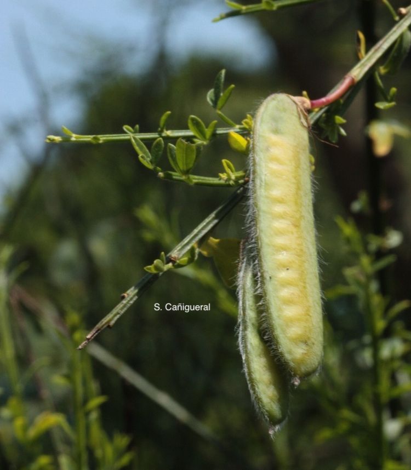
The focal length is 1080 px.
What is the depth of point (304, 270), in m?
0.157
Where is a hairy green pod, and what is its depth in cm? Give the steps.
Location: (285, 231)
Endpoints: (274, 95), (298, 376)
Apparent size = sqrt((298 - 274)**2 + (376 - 95)**2) = 282 px
Physical size ~ 4.1 cm
Depth = focal length * physical size / apparent size = 1080 * 4.1 / 282 = 15.7 cm
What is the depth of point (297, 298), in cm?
15.5
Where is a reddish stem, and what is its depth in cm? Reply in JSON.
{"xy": [334, 93], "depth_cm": 17.0}
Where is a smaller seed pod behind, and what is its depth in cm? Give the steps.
Location: (259, 355)
Endpoints: (241, 261), (275, 430)
Apparent size = sqrt((275 - 241)**2 + (430 - 261)**2) = 172 px
Physical size ~ 2.6 cm
Depth = focal length * physical size / apparent size = 1080 * 2.6 / 172 = 16.3 cm
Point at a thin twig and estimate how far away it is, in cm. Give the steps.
Location: (139, 135)
Endpoints: (45, 140), (247, 130)
Apparent size = sqrt((247 - 45)**2 + (140 - 130)**2) = 202 px
Physical size ~ 3.2 cm
Depth = focal length * physical size / apparent size = 1080 * 3.2 / 202 = 17.1 cm
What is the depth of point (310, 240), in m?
0.158
